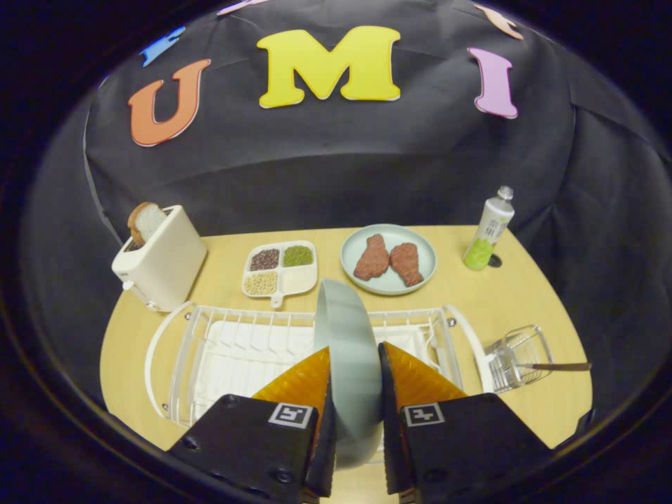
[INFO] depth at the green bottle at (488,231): 14.4 inches
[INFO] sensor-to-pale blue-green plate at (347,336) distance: 4.6 inches
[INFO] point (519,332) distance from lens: 9.8 inches
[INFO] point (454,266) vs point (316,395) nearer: point (316,395)
